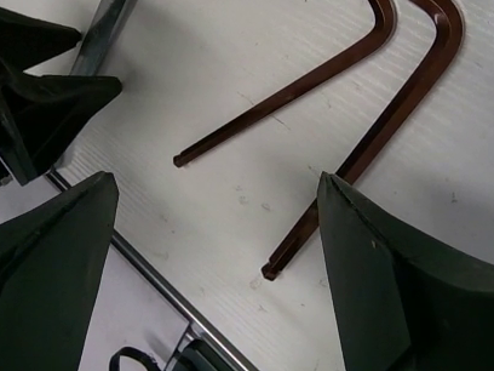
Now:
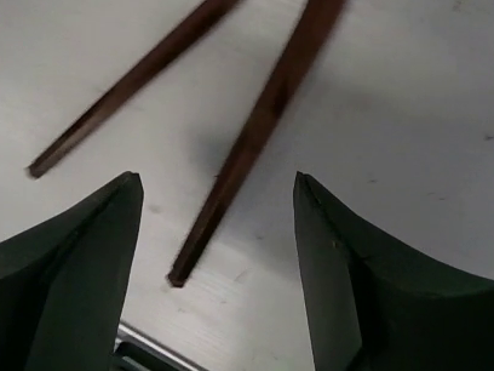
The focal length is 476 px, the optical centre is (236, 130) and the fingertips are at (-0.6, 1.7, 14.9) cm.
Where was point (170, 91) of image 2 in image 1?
[309, 110]
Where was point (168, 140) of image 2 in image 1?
[297, 148]
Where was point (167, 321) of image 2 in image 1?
[244, 320]
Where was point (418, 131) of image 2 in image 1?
out of view
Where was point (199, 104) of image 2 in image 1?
[329, 123]
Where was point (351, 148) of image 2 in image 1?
[442, 170]
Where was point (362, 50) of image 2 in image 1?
[462, 95]
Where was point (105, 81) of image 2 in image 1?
[258, 97]
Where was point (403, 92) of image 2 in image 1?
[489, 130]
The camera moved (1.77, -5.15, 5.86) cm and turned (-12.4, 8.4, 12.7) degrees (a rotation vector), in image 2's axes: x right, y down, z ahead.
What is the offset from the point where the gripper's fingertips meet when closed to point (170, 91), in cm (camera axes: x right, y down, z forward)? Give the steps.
Match in image 1: (309, 110)
Lens distortion: small
With the camera's turn undone = (309, 110) rotated by (12.4, -8.4, -12.7) degrees = (222, -3)
Disparity in y = -3 - 91 = -94 px
Pixels from centre = -3 - 130 = -133 px
Depth = (focal length × move down - pixels from centre × move ahead) / disparity = (476 × (-5.15) - (-133) × 5.86) / (-94) = (-2451.4 - (-779.38)) / (-94) = -1672.02 / (-94) = 17.8 cm
Right of the camera = (x - centre x) × depth / focal length = (170 - 236) × 17.8 / 476 = -2.5 cm
Down from the camera = (y - centre y) × depth / focal length = (91 - 130) × 17.8 / 476 = -1.5 cm
From the fingertips = (right, down, depth) - fingertips = (-2.5, -1.5, 17.8) - (-0.6, 1.7, 14.9) = (-1.9, -3.2, 2.9) cm
If I closed now, would that point be between the fingertips? no
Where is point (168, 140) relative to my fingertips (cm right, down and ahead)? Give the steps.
Match in image 1: (297, 148)
Lens distortion: small
With the camera's turn undone = (297, 148) rotated by (12.4, -8.4, -12.7) degrees = (219, 39)
Disparity in y = 39 - 140 = -101 px
Pixels from centre = 39 - 130 = -91 px
Depth = (focal length × move down - pixels from centre × move ahead) / disparity = (476 × (-5.15) - (-91) × 5.86) / (-101) = (-2451.4 - (-533.26)) / (-101) = -1918.14 / (-101) = 19.0 cm
Right of the camera = (x - centre x) × depth / focal length = (168 - 236) × 19.0 / 476 = -2.7 cm
Down from the camera = (y - centre y) × depth / focal length = (140 - 130) × 19.0 / 476 = 0.4 cm
From the fingertips = (right, down, depth) - fingertips = (-2.7, 0.4, 19.0) - (-0.6, 1.7, 14.9) = (-2.1, -1.3, 4.1) cm
If I closed now, would that point be between the fingertips? no
